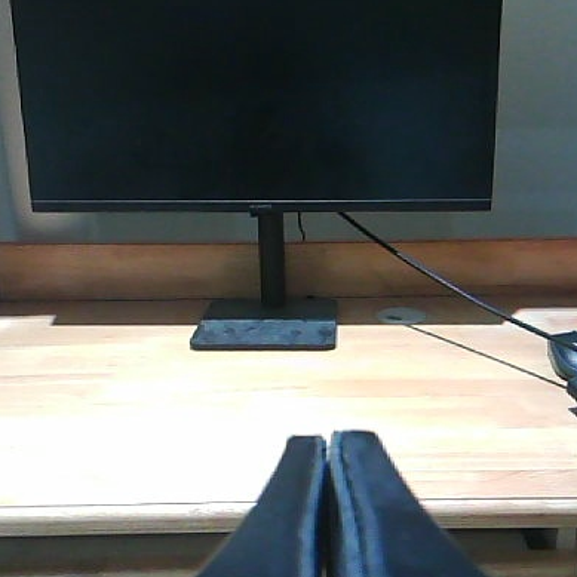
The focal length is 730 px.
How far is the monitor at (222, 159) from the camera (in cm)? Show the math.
Physical size ≈ 53.9 cm
Opposite edges: (27, 159), (494, 159)
Apparent size = 494 - 27 = 467 px
Depth = focal length × physical size / apparent size = 730 × 53.9 / 467 = 84.3 cm
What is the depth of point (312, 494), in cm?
9.3
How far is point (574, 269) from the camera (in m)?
1.055
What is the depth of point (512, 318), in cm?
92.7
